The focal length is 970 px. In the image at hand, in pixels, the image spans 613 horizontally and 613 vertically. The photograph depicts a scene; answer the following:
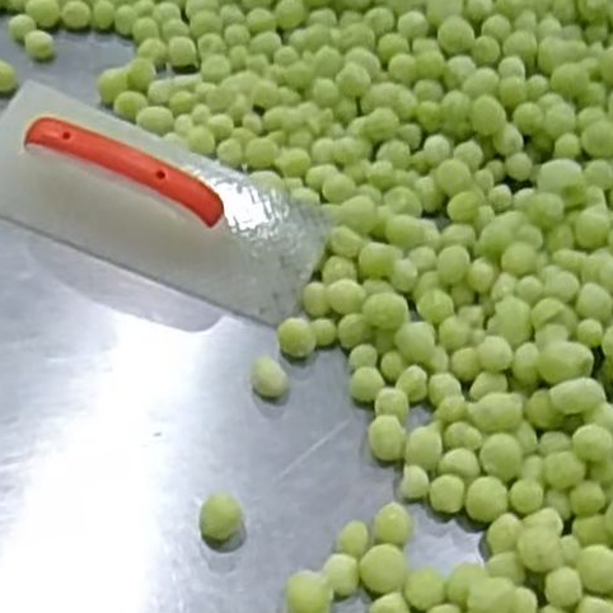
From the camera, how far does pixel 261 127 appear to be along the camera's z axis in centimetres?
84.1

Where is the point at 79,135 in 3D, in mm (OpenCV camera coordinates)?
(-166, -125, 732)

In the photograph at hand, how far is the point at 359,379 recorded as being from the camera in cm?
69.4

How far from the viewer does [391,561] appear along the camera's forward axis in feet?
2.000

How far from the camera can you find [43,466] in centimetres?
65.2

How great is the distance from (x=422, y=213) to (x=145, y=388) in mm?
273

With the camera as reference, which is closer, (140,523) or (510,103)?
(140,523)

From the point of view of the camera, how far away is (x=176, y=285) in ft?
2.444

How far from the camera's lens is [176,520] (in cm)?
63.4

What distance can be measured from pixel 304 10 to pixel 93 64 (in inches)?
7.87

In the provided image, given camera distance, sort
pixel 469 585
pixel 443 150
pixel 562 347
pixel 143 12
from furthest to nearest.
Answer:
pixel 143 12 → pixel 443 150 → pixel 562 347 → pixel 469 585

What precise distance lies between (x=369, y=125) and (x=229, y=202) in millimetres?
152

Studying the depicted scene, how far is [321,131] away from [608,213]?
0.817ft

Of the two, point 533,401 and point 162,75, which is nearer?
point 533,401

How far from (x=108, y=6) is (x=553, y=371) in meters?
0.551

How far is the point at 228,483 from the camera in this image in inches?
25.71

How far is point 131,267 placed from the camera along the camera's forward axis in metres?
0.757

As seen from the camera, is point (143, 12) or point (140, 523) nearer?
point (140, 523)

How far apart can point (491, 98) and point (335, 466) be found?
0.357m

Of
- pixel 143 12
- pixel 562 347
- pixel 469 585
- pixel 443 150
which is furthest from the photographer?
pixel 143 12

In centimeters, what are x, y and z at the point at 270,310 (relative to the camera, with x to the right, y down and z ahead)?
(-2.8, 0.4, 75.0)

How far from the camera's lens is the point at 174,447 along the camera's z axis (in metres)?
0.668

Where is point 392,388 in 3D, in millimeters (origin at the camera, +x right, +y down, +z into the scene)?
(60, 58, 679)
